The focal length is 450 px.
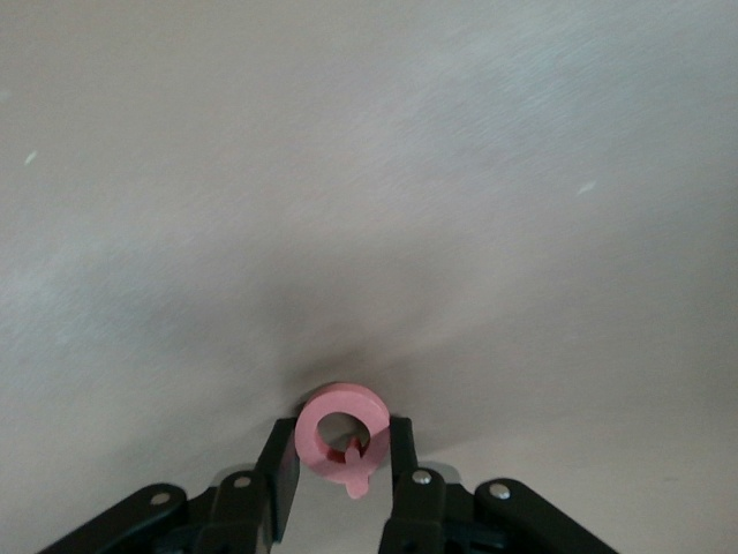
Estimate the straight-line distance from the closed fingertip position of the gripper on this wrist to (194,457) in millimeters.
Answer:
56

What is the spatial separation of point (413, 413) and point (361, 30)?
0.134 meters

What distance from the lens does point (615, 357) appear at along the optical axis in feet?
0.534

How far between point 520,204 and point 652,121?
0.052 m

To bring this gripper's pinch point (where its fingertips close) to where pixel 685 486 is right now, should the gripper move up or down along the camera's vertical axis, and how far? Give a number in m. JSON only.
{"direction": "down", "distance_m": 0.021}

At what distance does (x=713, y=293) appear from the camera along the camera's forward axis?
0.526 ft

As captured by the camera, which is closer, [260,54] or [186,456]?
[260,54]

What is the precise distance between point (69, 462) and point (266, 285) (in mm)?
102

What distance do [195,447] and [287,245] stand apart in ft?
0.275

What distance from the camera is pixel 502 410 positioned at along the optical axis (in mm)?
165

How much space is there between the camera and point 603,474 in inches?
6.69

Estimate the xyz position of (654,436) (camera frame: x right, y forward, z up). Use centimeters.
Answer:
(10.7, 16.8, -6.0)

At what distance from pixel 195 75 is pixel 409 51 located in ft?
0.234

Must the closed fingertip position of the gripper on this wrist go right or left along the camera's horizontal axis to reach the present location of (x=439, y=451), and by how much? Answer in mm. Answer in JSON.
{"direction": "right", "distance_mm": 36}

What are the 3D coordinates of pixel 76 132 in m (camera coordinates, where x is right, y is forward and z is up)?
(-0.099, 0.148, 0.049)

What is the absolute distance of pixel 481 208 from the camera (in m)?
0.154

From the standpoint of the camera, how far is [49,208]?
152 millimetres

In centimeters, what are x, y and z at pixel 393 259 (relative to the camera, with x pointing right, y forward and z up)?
(0.8, 15.6, 0.7)

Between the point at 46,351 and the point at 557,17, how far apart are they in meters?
0.211

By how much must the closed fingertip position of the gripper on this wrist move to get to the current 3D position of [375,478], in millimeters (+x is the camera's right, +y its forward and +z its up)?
(12, 5, -16)

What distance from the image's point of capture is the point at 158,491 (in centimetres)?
10.9

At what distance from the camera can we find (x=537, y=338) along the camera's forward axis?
0.529ft

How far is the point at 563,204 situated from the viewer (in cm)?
15.4
